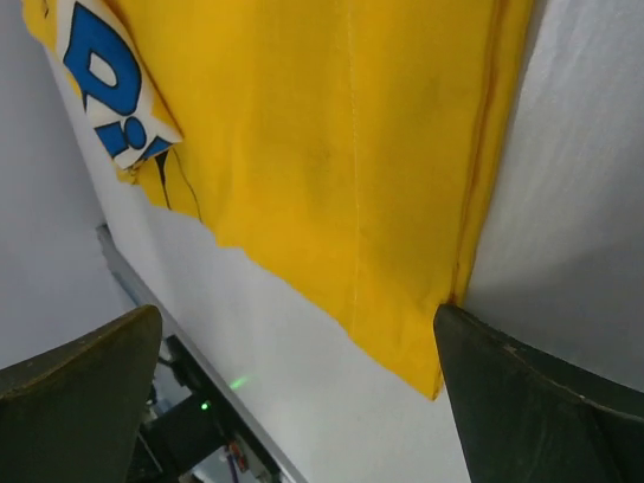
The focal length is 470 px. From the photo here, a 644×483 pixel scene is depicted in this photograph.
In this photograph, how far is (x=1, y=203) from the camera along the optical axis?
52.1 centimetres

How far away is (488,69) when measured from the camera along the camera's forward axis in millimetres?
96

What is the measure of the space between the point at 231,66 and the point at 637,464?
0.534 ft

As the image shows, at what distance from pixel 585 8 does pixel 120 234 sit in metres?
0.507

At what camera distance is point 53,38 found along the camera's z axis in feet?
0.804

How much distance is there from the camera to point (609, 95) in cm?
8.3

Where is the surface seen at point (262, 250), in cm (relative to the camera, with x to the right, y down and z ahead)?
(-2.8, 0.4, 22.1)

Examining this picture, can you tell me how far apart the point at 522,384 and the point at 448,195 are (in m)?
0.049

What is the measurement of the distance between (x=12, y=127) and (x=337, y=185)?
1.581 ft

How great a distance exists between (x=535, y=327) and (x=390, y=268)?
1.85 inches

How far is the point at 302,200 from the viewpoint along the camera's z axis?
0.175 meters

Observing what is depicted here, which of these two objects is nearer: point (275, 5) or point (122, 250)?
point (275, 5)

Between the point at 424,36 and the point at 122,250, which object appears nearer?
the point at 424,36

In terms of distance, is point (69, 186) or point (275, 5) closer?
point (275, 5)

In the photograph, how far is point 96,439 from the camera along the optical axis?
3.91 inches

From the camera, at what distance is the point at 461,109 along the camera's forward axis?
105 millimetres

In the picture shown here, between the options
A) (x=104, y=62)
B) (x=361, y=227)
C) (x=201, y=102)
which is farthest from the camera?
(x=104, y=62)

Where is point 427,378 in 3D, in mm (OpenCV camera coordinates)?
(38, 48, 165)

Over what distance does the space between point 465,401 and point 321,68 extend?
101 mm

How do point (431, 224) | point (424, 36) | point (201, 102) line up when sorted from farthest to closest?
point (201, 102), point (431, 224), point (424, 36)

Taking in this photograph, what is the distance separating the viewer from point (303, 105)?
149 millimetres

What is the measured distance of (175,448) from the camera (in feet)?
1.447

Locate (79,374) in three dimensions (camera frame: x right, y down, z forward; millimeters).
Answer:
(-49, 27, 92)
